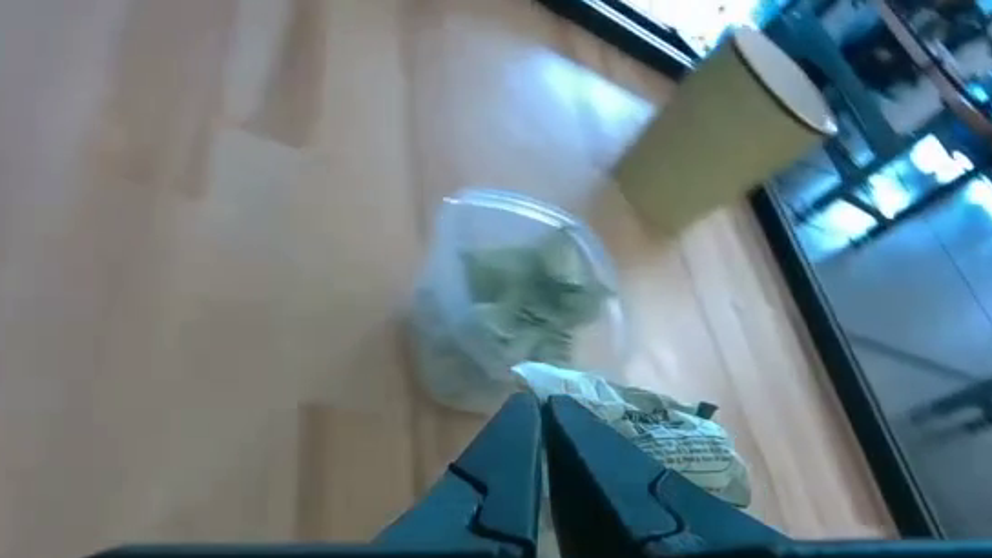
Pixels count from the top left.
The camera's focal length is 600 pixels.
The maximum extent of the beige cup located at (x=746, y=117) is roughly 13.9 centimeters.
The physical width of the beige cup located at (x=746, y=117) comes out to 8.3 centimeters.
